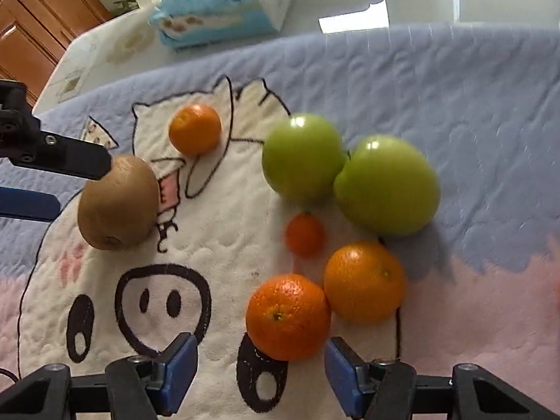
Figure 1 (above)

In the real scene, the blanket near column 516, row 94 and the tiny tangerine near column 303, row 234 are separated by 169 mm, point to point.
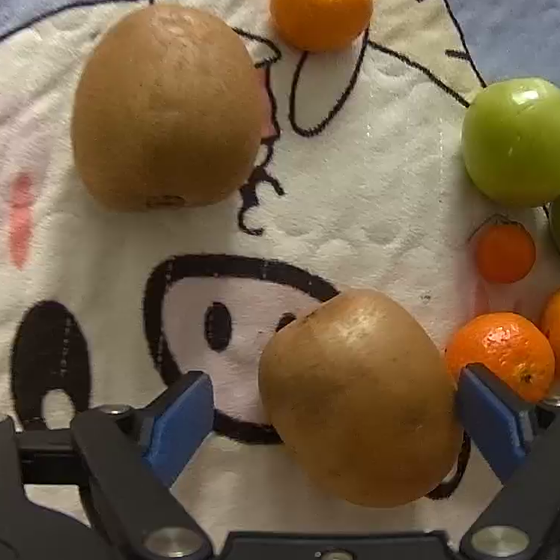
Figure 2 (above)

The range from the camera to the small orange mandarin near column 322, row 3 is 181 mm.
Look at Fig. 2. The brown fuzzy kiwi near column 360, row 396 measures 52 mm across.
